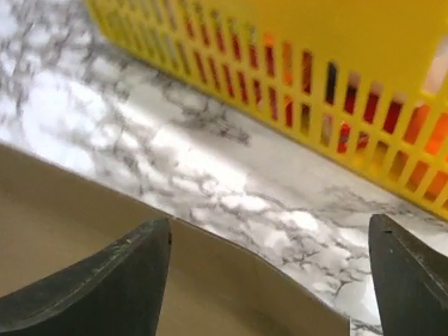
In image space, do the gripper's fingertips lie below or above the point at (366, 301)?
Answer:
above
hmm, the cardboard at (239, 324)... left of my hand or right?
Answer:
left
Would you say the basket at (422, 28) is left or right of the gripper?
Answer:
right
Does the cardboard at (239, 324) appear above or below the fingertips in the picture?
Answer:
below
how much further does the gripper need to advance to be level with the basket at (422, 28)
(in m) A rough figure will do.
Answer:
0.11 m
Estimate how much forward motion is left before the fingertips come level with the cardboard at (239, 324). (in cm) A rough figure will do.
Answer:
2 cm
